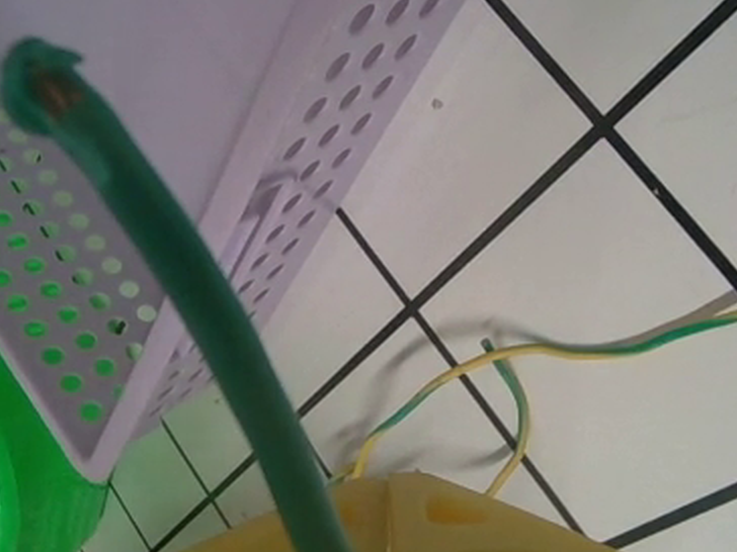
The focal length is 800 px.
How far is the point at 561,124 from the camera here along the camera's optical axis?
0.730 feet

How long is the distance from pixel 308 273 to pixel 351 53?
13.2 cm

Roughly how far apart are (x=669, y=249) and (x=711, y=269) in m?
0.012

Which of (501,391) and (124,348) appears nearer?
(501,391)

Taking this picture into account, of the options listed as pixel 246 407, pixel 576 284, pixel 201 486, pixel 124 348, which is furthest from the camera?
pixel 201 486

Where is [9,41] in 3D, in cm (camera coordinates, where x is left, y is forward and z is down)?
(18.7, 40.7, -12.2)

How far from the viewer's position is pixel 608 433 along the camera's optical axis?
9.73 inches

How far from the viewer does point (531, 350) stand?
254 mm

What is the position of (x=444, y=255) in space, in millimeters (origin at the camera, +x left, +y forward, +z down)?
(-25, 267, -7)

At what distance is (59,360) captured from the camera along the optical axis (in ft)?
1.090

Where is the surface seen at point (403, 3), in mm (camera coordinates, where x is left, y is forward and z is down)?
(-9, 196, -69)

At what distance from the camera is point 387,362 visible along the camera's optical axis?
11.88 inches

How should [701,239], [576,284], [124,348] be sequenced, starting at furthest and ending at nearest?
[124,348] → [576,284] → [701,239]

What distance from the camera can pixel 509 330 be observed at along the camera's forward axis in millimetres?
259

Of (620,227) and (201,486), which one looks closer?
(620,227)

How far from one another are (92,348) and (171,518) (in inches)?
6.36

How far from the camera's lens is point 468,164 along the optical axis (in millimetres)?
248

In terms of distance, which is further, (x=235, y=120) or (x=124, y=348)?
(x=124, y=348)

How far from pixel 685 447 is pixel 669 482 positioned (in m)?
0.014

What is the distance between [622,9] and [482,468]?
0.163m

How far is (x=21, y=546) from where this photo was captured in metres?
0.390

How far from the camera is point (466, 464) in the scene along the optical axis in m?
0.292
